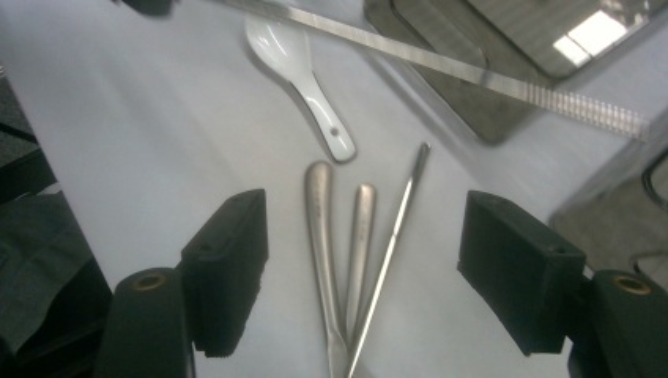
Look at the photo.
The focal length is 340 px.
Please determine whether the white ceramic spoon located at [304, 71] is closer to the camera than point [248, 254].
a. No b. Yes
a
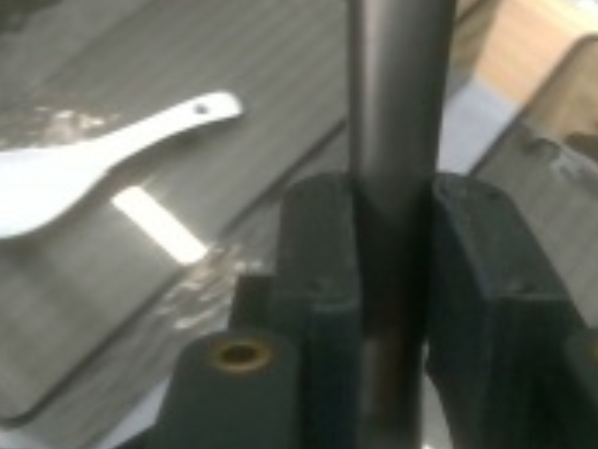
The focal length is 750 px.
Please determine whether the slim steel knife located at [406, 29] is closer to the camera than point [202, 243].
a. Yes b. No
a
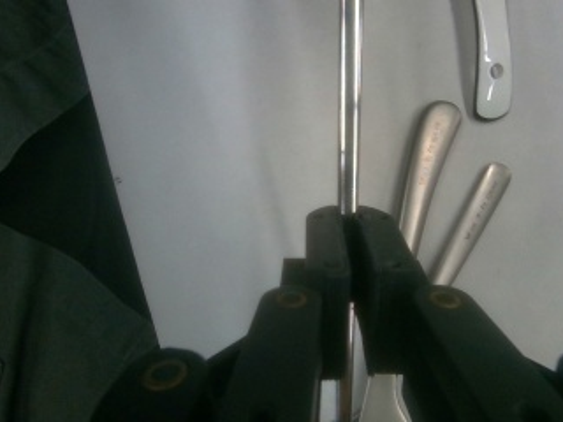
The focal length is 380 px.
Please determine whether point [310, 287] is closer to the camera than the chopstick located at [347, 106].
a. Yes b. No
a
